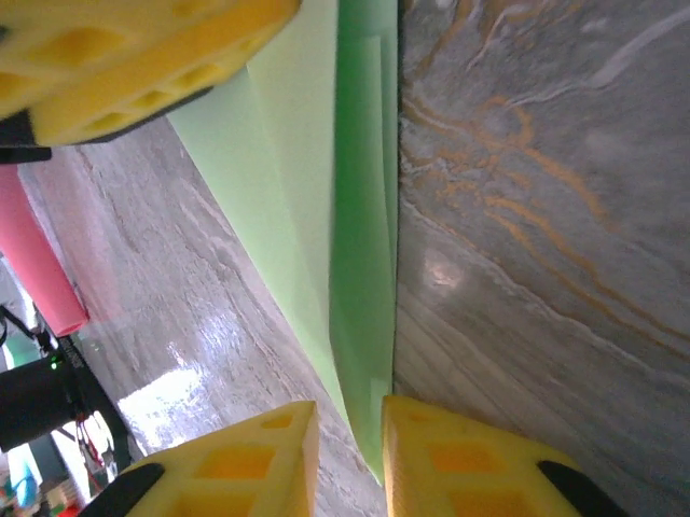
Tell me the distance from the viewpoint to the point at <423, 267>.
a) 0.083 metres b) 0.144 metres
a) 0.083 metres
Could you check if the point at <72, 373> is closer to the camera than 0.2 metres?
a) Yes b) No
b) No
I'd like to know the distance between the point at <293, 53> and the point at <441, 235>.
a) 0.046 metres b) 0.026 metres
a) 0.046 metres
What is the depth value of the point at <132, 117>?
a) 0.095 metres b) 0.137 metres
a) 0.095 metres
